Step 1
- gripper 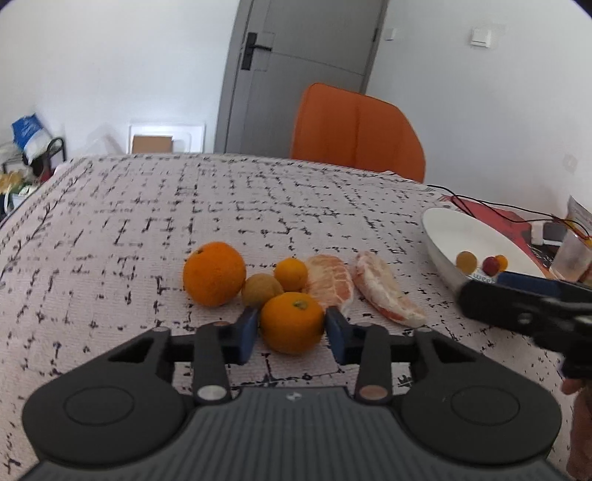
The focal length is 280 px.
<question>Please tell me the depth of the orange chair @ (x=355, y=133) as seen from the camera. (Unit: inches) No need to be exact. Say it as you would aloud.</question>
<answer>Twenty-nine inches.</answer>
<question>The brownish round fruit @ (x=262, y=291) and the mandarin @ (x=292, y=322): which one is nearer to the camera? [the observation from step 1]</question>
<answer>The mandarin.</answer>
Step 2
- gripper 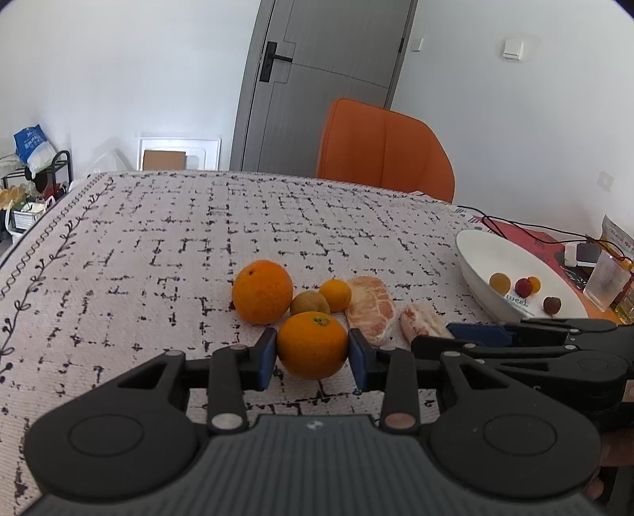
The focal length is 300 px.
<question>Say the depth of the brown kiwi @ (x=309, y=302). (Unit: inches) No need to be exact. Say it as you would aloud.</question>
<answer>Eight inches.</answer>
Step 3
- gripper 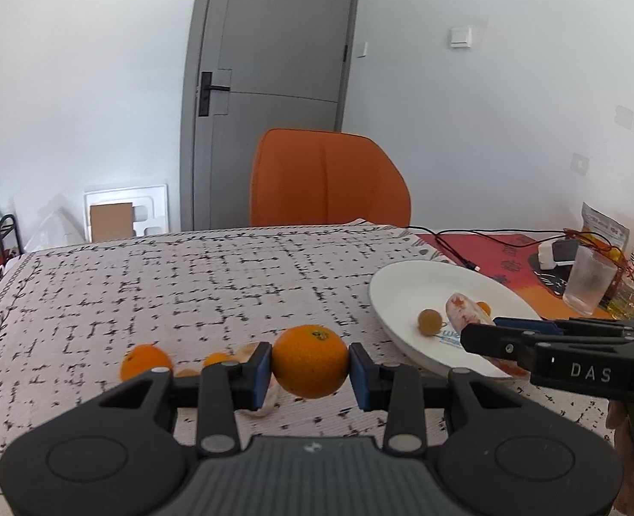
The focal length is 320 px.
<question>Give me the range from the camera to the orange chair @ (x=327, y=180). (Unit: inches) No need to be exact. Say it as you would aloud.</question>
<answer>Thirty-three inches.</answer>
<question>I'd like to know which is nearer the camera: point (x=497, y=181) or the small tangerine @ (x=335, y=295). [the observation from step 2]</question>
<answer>The small tangerine @ (x=335, y=295).</answer>
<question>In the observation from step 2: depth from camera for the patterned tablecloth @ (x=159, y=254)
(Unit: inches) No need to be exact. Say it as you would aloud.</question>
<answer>Nine inches.</answer>
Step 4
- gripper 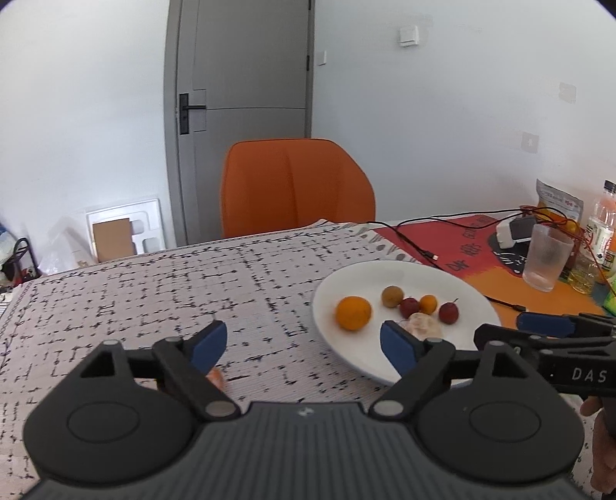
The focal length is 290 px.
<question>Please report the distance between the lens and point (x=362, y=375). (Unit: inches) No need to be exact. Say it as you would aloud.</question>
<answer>Ten inches.</answer>
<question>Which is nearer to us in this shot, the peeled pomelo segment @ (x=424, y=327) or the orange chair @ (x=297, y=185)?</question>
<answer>The peeled pomelo segment.</answer>
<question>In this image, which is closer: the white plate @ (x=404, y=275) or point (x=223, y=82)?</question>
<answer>The white plate @ (x=404, y=275).</answer>
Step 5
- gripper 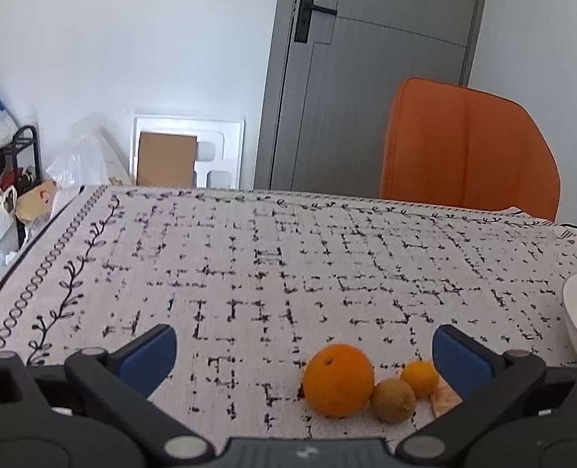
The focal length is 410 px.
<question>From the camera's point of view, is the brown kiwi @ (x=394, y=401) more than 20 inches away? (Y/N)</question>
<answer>N.</answer>
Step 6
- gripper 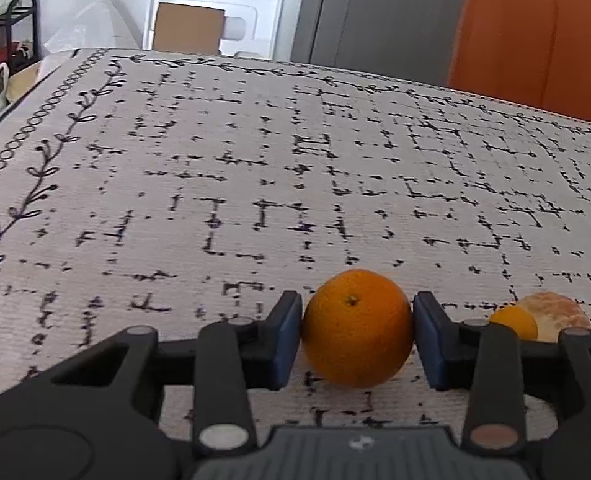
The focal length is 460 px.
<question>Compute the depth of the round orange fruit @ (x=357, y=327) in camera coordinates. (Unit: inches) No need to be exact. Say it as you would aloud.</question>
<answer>Five inches.</answer>
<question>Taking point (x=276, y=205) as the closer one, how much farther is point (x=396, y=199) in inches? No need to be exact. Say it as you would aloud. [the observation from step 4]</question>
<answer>Fifteen inches.</answer>
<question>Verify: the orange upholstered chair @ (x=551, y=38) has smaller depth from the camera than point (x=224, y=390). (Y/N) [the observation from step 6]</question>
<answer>N.</answer>
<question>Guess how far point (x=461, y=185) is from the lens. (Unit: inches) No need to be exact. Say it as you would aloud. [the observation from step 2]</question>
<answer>Forty-four inches.</answer>
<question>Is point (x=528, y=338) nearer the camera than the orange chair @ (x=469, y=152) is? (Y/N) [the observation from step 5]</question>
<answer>Y.</answer>
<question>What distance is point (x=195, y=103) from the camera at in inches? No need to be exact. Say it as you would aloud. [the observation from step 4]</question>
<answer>Fifty-two inches.</answer>
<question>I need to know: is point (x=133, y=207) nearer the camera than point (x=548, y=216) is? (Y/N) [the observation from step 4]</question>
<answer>N.</answer>
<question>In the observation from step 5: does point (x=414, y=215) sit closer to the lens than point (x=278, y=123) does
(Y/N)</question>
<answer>Y.</answer>
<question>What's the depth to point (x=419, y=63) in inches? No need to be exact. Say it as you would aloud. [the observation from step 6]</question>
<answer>Sixty-two inches.</answer>
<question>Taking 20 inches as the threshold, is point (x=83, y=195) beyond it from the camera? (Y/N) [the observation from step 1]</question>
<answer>N.</answer>
